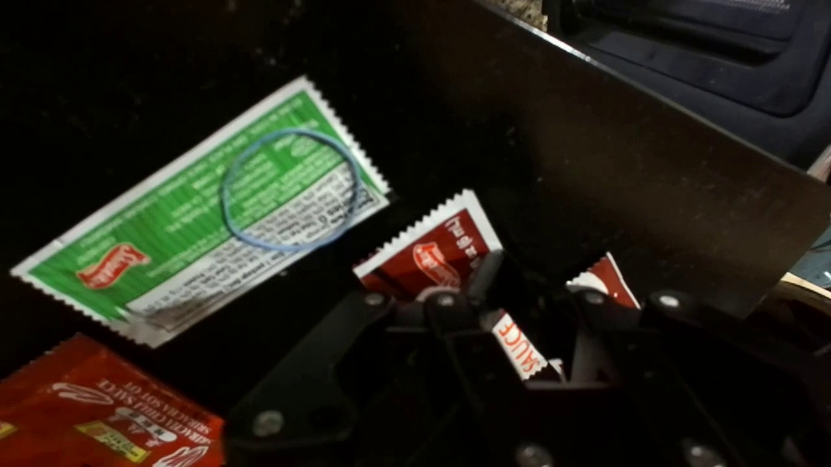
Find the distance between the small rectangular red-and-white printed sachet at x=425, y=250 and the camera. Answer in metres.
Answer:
I'd estimate 0.153m.
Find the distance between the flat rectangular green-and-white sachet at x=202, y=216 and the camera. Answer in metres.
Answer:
I'd estimate 0.132m.
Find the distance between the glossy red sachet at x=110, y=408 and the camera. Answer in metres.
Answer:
I'd estimate 0.156m.
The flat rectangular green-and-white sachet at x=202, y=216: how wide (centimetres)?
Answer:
I'd put it at 4.4cm.
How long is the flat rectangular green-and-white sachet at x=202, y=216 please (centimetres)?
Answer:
Around 9.5cm long.
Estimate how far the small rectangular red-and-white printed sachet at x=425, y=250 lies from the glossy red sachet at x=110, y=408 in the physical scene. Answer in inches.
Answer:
Around 4.6in.
